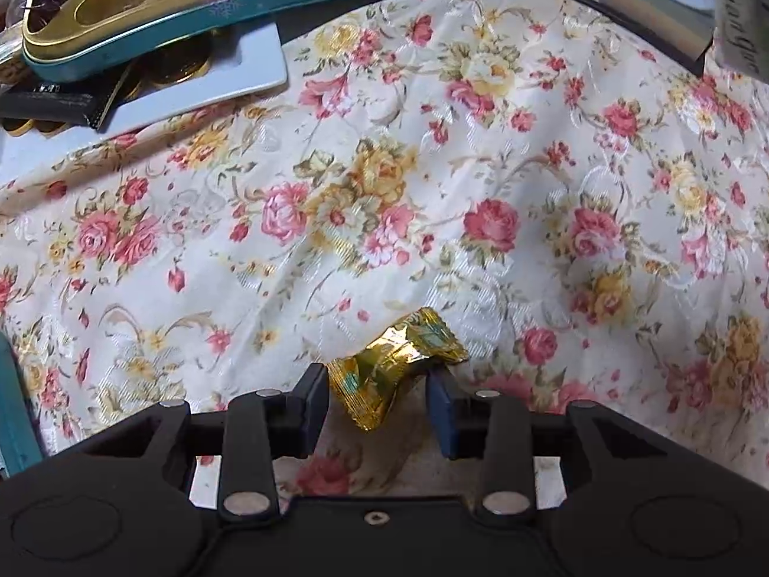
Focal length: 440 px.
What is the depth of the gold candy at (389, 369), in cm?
15.2
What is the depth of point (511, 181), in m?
0.189
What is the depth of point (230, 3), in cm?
17.8
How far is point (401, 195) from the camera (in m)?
0.195
